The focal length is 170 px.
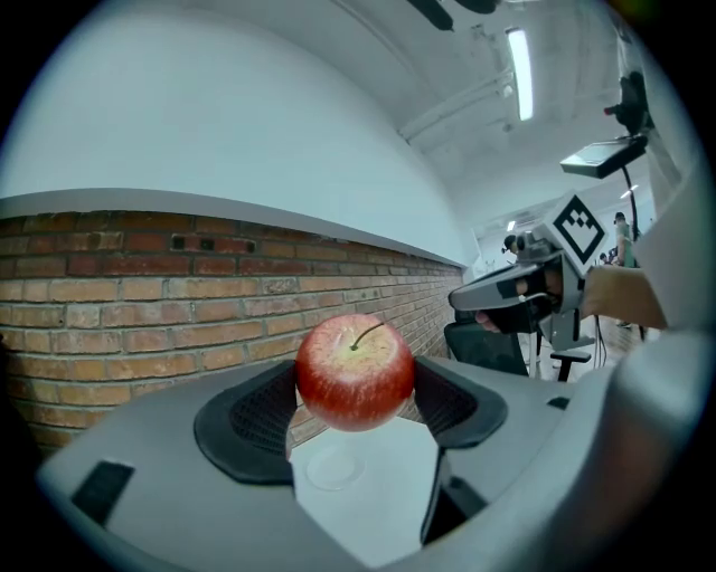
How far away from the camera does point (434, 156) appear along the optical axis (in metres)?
2.220

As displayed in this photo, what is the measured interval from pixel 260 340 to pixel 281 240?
0.300 m

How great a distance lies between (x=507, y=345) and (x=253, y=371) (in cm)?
124.2

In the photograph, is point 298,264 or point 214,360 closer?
point 214,360

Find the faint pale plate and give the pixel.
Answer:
(332, 468)

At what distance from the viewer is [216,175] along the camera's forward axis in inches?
9.88

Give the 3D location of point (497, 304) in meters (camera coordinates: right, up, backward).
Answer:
(0.142, -0.022, -0.143)

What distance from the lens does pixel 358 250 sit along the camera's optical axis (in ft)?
2.473

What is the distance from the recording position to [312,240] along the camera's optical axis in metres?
0.579

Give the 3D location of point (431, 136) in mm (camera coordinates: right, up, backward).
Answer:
(1025, 2054, -1806)

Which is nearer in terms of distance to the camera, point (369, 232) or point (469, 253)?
point (369, 232)

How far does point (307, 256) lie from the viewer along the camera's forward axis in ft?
1.819

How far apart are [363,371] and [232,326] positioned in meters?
0.425

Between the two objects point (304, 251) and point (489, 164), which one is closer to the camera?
point (304, 251)

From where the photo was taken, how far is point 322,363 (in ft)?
0.249

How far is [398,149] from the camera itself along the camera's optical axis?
1.194 m

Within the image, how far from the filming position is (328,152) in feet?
1.714

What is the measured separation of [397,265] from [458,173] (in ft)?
10.201
